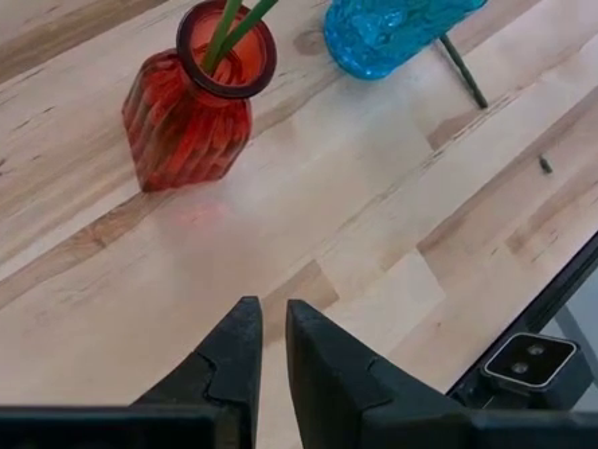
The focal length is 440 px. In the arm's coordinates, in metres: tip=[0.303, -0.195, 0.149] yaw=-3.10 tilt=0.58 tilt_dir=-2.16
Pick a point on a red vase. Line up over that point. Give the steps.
Red vase: pixel (186, 109)
Going straight down, the gripper lands at: (161, 306)
Gap right in the picture: about -0.009 m, ignoring height (the point only appears right of the landing spot because of the viewpoint)
Gap up in the picture: about 0.080 m
Picture right, in the arm's axes = (cos(yaw), sin(yaw)) = (cos(-3.10), sin(-3.10)) = (-0.999, -0.042)
Picture up, in the arm's axes = (-sin(yaw), cos(yaw)) = (0.042, -0.999)
Move = gap right * picture right + gap up * picture up = -0.009 * (-0.999, -0.042) + 0.080 * (0.042, -0.999) = (0.012, -0.080) m
New position = tip + move = (0.303, -0.195) + (0.012, -0.080) = (0.315, -0.275) m
Distance to move = sqrt(0.012^2 + (-0.080)^2) = 0.081 m
Already lined up (within 0.02 m)? 0.081 >= 0.02, so no
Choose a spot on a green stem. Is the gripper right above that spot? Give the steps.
Green stem: pixel (206, 59)
Going straight down, the gripper lands at: (161, 306)
Gap right in the picture: about -0.005 m, ignoring height (the point only appears right of the landing spot because of the viewpoint)
Gap up in the picture: about 0.093 m
Picture right, in the arm's axes = (cos(yaw), sin(yaw)) = (cos(-3.10), sin(-3.10)) = (-0.999, -0.042)
Picture up, in the arm's axes = (-sin(yaw), cos(yaw)) = (0.042, -0.999)
Move = gap right * picture right + gap up * picture up = -0.005 * (-0.999, -0.042) + 0.093 * (0.042, -0.999) = (0.009, -0.093) m
New position = tip + move = (0.303, -0.195) + (0.009, -0.093) = (0.312, -0.288) m
Distance to move = sqrt(0.009^2 + (-0.093)^2) = 0.093 m
Lined up (within 0.02 m)? 0.093 >= 0.02, so no
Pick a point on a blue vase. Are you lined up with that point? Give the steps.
Blue vase: pixel (379, 31)
Going straight down, the gripper lands at: (161, 306)
Gap right in the picture: about 0.117 m
Gap up in the picture: about 0.162 m
Picture right, in the arm's axes = (cos(yaw), sin(yaw)) = (cos(-3.10), sin(-3.10)) = (-0.999, -0.042)
Picture up, in the arm's axes = (-sin(yaw), cos(yaw)) = (0.042, -0.999)
Move = gap right * picture right + gap up * picture up = 0.117 * (-0.999, -0.042) + 0.162 * (0.042, -0.999) = (-0.110, -0.167) m
New position = tip + move = (0.303, -0.195) + (-0.110, -0.167) = (0.193, -0.362) m
Distance to move = sqrt((-0.110)^2 + (-0.167)^2) = 0.200 m
Lined up (within 0.02 m)? 0.200 >= 0.02, so no
